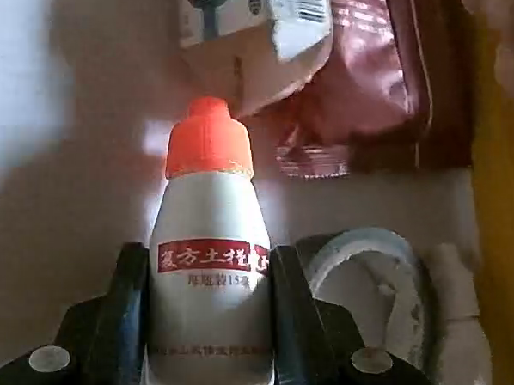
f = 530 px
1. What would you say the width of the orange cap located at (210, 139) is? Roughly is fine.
2 centimeters.
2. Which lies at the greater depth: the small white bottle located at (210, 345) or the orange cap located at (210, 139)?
The orange cap.
